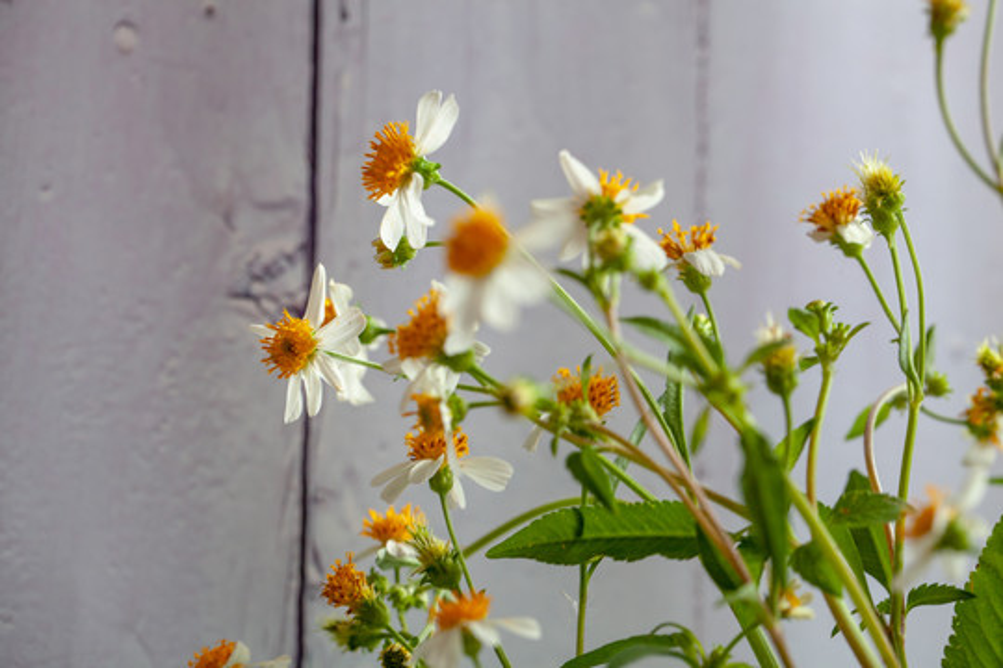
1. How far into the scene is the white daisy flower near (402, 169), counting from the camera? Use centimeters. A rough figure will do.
24cm.
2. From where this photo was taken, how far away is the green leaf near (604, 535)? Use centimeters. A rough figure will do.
22cm.
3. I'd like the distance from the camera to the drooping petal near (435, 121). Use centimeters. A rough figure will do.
24cm.
